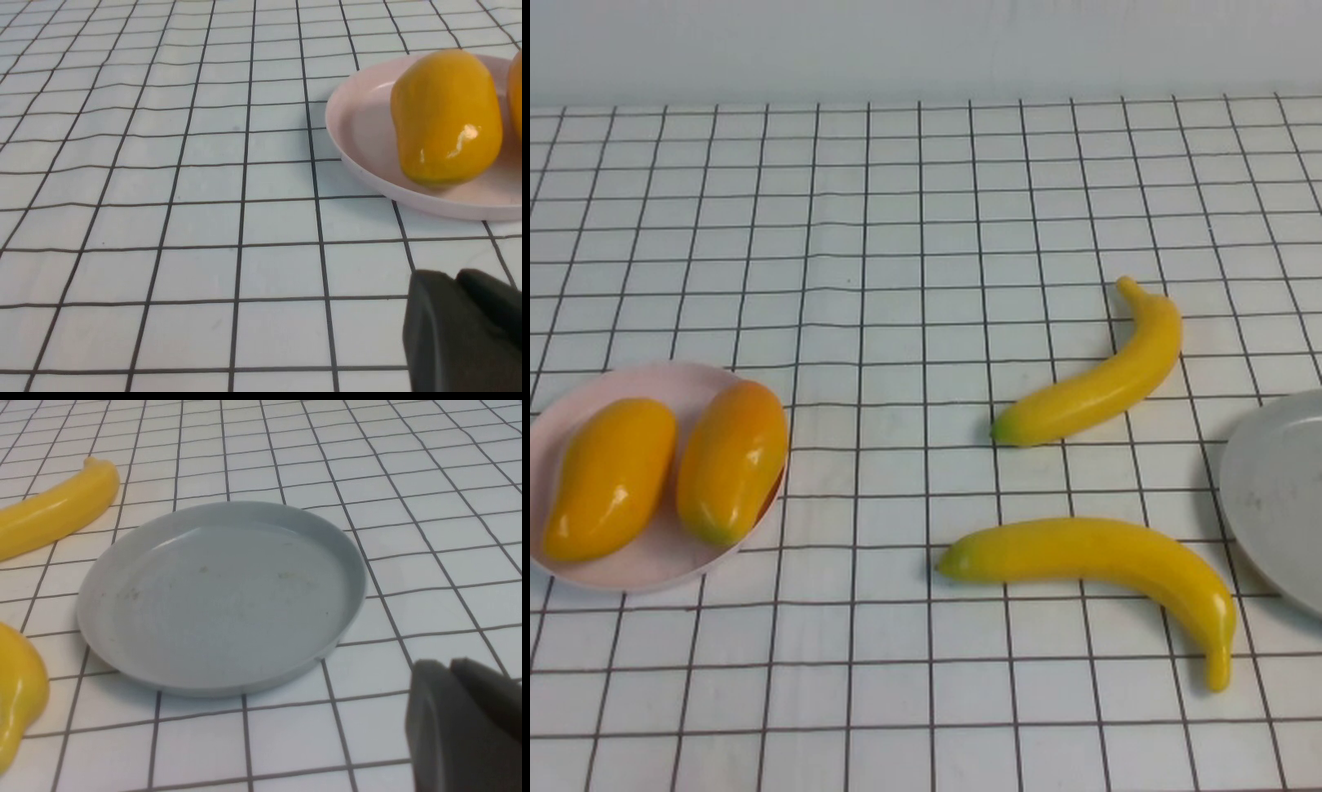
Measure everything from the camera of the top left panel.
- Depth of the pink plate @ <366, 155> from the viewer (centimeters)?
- 35.3 centimeters
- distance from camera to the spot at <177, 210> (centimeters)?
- 32.8 centimeters
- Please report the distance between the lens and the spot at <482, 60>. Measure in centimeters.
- 40.3 centimeters
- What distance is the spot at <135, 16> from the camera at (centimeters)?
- 58.5 centimeters
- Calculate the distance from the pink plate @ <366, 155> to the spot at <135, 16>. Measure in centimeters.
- 37.2 centimeters
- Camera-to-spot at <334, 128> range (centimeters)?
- 36.1 centimeters
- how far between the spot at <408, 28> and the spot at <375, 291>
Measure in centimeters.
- 34.0 centimeters
